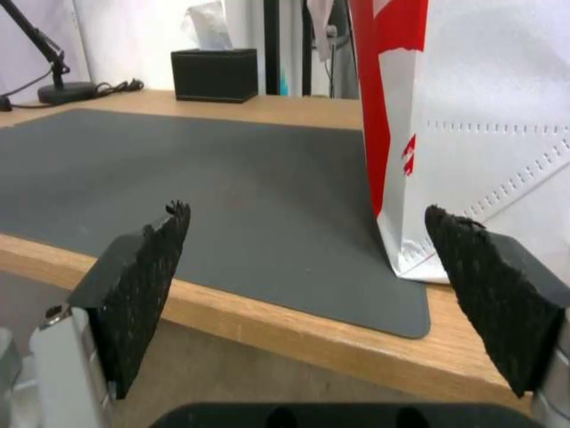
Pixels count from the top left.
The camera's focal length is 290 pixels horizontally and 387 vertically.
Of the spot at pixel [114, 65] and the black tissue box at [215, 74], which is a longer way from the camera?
spot at pixel [114, 65]

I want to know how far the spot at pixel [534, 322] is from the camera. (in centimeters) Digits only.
7.5

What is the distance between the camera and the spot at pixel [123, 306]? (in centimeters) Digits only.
8.0

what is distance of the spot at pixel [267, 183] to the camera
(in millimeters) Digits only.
381

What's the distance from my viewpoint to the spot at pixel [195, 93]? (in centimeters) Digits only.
78.9

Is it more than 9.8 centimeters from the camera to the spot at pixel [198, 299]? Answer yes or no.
Yes.

